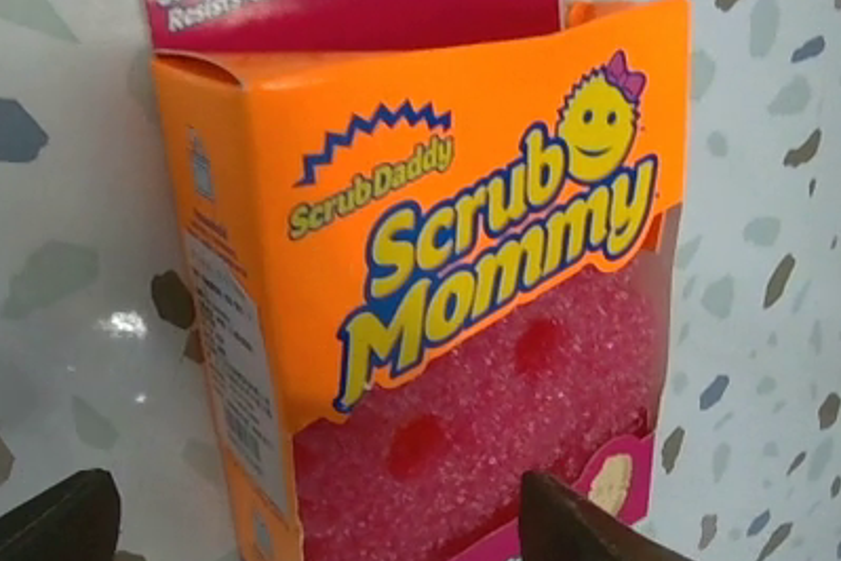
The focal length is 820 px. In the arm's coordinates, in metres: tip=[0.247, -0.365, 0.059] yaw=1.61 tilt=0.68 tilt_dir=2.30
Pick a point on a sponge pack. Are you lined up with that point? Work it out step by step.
Sponge pack: pixel (426, 163)
Spot straight below the gripper: (298, 475)
Error right in the image: about 0.025 m
Error up in the image: about 0.056 m
Image right, in the arm's axes = (cos(yaw), sin(yaw)) = (cos(1.61), sin(1.61)) = (-0.039, 0.999)
Image up, in the arm's axes = (-sin(yaw), cos(yaw)) = (-0.999, -0.039)
Move = error right * image right + error up * image up = 0.025 * (-0.039, 0.999) + 0.056 * (-0.999, -0.039) = (-0.057, 0.023) m
Goal = tip + move = (0.247, -0.365) + (-0.057, 0.023) = (0.190, -0.342) m
Length of the move = sqrt((-0.057)^2 + 0.023^2) = 0.061 m
Lined up (within 0.02 m)? 0.061 >= 0.02, so no
